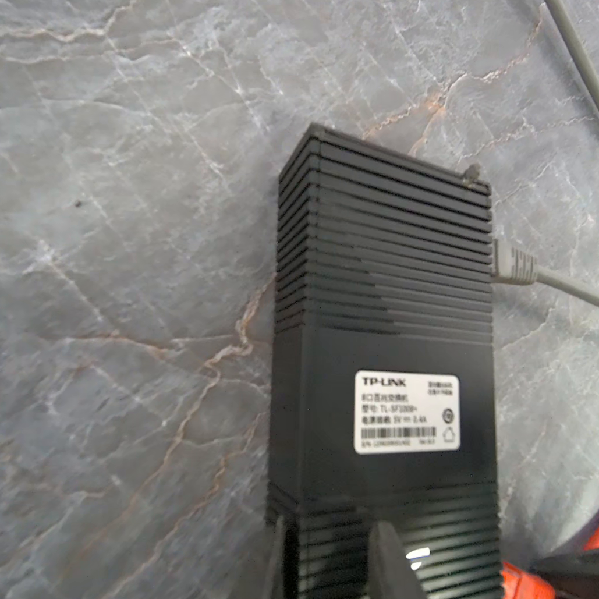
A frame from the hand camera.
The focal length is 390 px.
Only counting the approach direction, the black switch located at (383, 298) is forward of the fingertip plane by 37 millimetres.
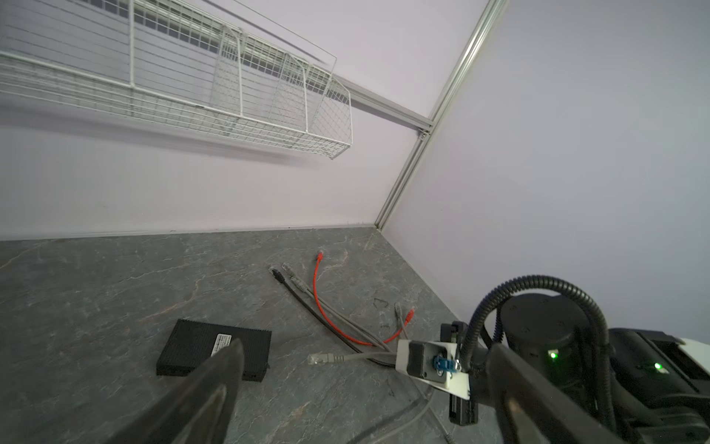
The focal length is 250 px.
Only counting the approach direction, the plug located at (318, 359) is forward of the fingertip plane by 235 millimetres.
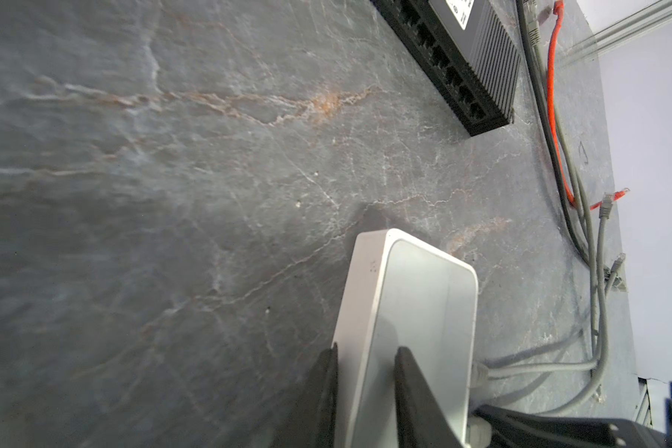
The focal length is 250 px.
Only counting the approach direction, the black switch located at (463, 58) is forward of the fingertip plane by 108 millimetres.
